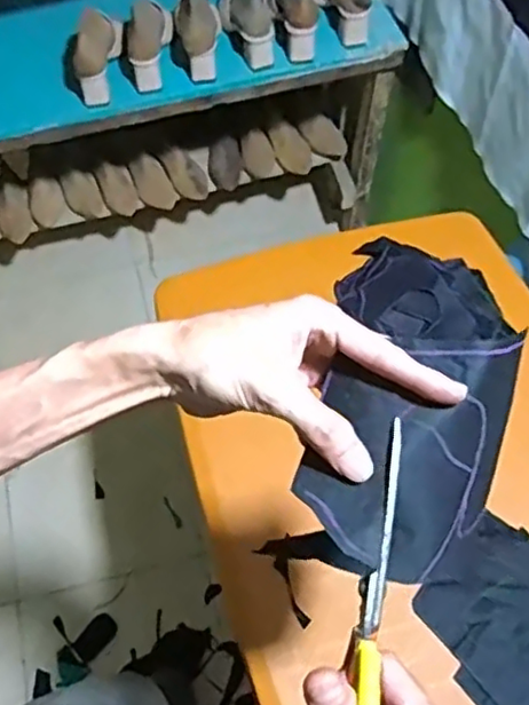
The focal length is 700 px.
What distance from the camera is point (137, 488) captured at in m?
1.558

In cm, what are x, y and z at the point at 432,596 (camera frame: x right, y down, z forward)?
(17.3, 25.5, 73.9)

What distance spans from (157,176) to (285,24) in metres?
0.498

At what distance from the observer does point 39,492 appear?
1541 millimetres

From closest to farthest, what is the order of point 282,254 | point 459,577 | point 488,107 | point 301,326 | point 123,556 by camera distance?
1. point 301,326
2. point 459,577
3. point 282,254
4. point 488,107
5. point 123,556

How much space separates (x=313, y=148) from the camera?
69.89 inches

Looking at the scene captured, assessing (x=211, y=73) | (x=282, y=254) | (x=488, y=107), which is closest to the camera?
(x=282, y=254)

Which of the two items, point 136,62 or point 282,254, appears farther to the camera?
point 136,62

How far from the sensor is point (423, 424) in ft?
1.245

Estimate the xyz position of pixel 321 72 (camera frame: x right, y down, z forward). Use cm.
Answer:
(10.5, -53.5, 136.8)

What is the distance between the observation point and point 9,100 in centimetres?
152.5

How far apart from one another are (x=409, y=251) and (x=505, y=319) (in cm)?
14.8

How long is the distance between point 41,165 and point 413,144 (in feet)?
2.862

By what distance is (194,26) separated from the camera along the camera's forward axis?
1231 millimetres

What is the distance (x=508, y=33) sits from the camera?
1099 millimetres

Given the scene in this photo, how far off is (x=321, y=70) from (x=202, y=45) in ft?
0.802

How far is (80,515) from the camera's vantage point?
5.016 feet

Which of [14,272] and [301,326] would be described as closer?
[301,326]

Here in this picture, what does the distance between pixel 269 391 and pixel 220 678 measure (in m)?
1.187

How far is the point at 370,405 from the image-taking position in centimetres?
38.5

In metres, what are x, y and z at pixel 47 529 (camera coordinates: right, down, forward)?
(-0.484, 0.395, 1.512)

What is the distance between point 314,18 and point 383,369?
1103mm

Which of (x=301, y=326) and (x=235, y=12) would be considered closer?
(x=301, y=326)
